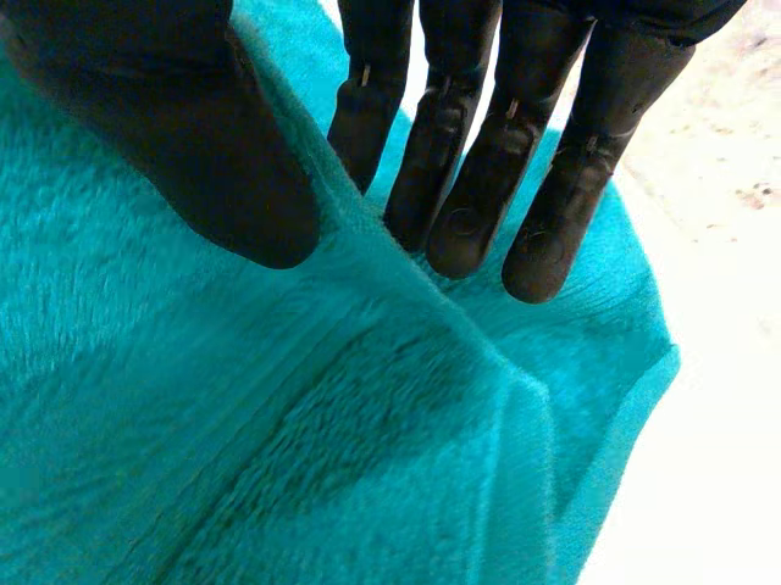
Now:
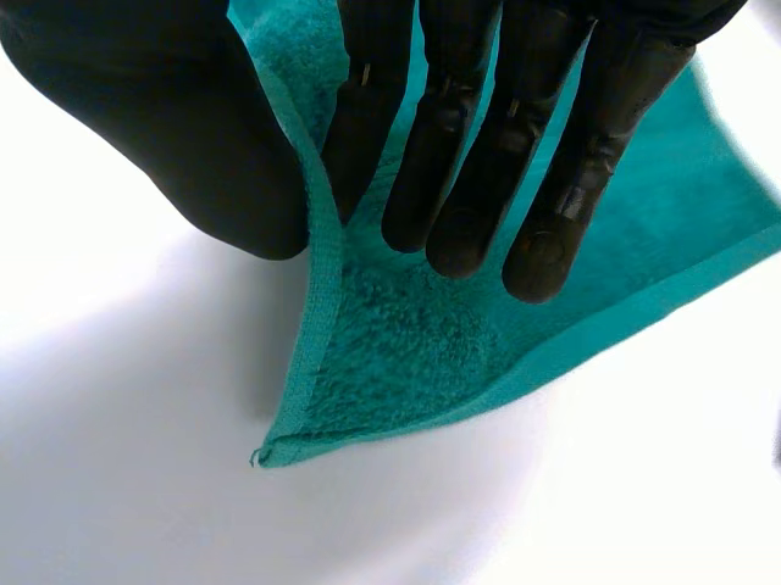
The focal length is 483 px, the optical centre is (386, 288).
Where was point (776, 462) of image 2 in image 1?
out of view
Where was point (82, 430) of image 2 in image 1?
out of view
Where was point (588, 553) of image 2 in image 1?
out of view
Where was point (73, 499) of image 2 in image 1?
out of view
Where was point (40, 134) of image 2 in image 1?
out of view
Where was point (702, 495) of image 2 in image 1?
out of view
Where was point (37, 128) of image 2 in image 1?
out of view
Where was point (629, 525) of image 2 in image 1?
out of view
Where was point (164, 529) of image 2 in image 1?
out of view
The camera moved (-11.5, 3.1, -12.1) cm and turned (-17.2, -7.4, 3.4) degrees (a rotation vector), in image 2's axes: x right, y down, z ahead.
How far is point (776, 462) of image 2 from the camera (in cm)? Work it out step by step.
Same point in image 1: out of view, so can't triangulate
Depth by eye ≈ 24.1 cm
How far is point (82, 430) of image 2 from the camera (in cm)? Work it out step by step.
Same point in image 1: out of view, so can't triangulate
Depth by eye ≈ 12.8 cm
